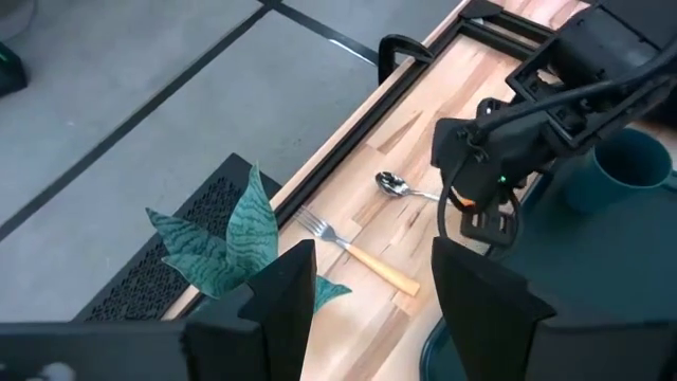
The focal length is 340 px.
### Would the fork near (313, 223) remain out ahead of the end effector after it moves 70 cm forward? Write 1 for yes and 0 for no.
0

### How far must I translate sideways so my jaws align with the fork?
5.4 cm left

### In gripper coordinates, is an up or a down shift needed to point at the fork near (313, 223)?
down

